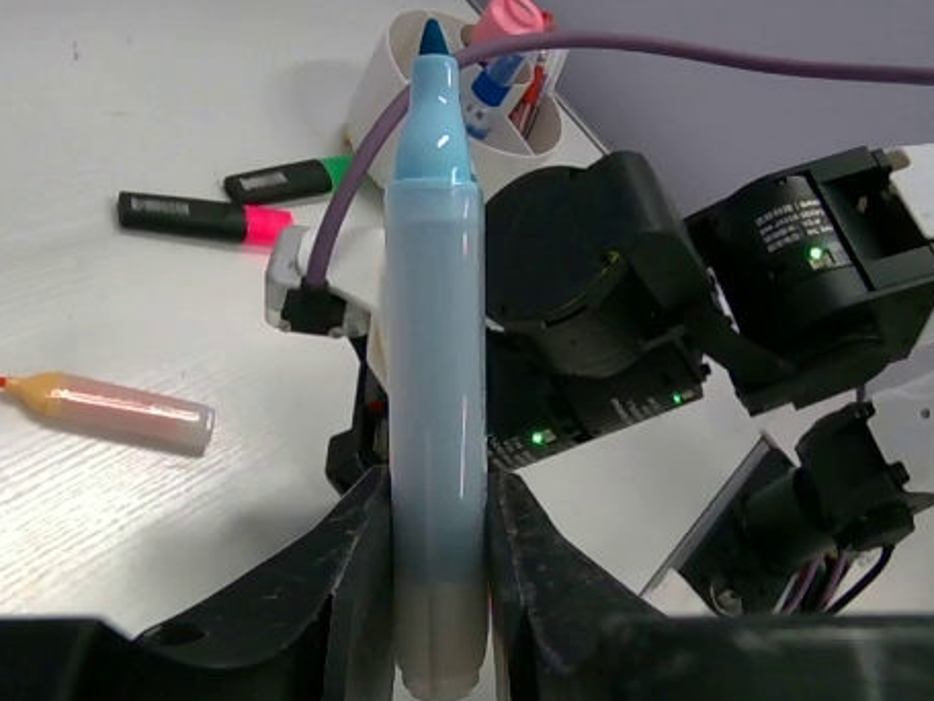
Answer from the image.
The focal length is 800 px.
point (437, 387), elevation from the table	29.6 centimeters
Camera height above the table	37.7 centimeters
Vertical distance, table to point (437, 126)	31.4 centimeters
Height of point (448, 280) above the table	30.5 centimeters
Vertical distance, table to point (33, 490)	0.0 centimeters
